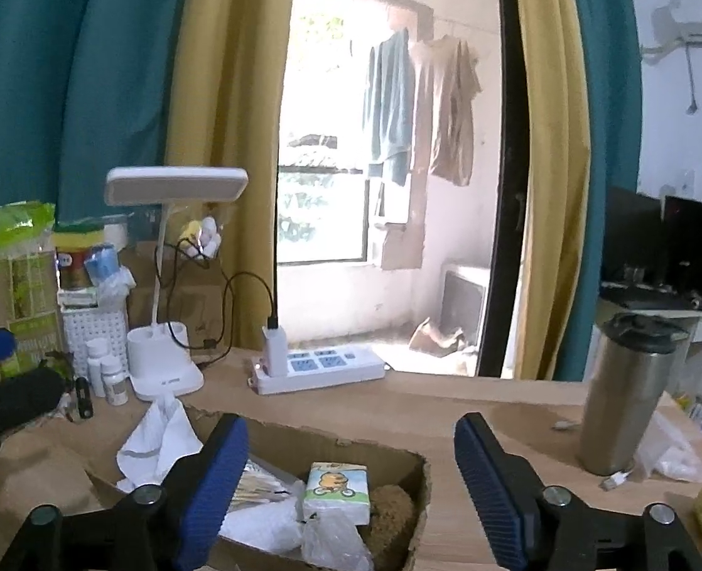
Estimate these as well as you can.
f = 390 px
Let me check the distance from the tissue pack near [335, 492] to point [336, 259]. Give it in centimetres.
234.1 cm or so.

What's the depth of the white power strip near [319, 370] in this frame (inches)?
20.5 in, roughly.

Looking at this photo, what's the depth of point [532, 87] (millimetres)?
It's about 869 mm away.

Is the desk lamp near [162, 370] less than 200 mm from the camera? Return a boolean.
false

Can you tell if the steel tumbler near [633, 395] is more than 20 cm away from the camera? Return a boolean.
true

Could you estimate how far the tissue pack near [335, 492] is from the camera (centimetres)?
Depth: 24.2 cm.

